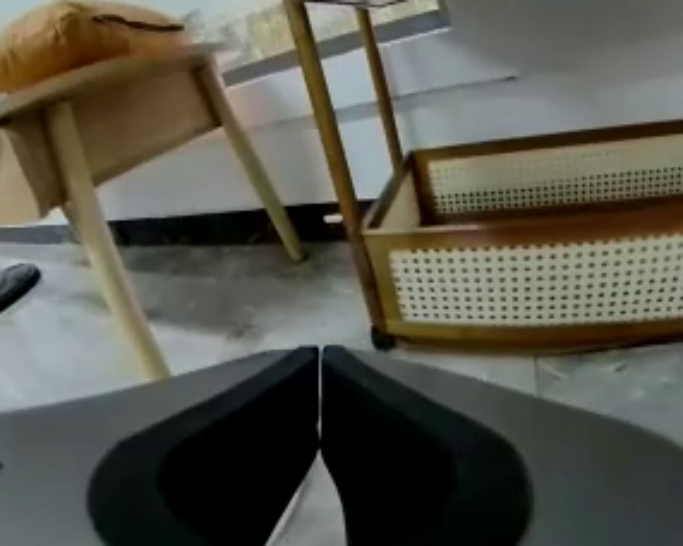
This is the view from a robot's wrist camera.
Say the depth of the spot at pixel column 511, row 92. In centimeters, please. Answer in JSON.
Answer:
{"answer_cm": 49.9}
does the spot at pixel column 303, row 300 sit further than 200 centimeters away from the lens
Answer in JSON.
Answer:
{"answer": false}
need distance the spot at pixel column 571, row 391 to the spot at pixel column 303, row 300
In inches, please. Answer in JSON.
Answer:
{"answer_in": 17.1}
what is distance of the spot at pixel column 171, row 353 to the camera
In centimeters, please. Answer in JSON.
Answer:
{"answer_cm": 61.2}
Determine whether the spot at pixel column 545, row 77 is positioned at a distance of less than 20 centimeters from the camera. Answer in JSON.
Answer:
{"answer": false}
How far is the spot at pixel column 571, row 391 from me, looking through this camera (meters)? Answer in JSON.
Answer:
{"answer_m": 0.376}
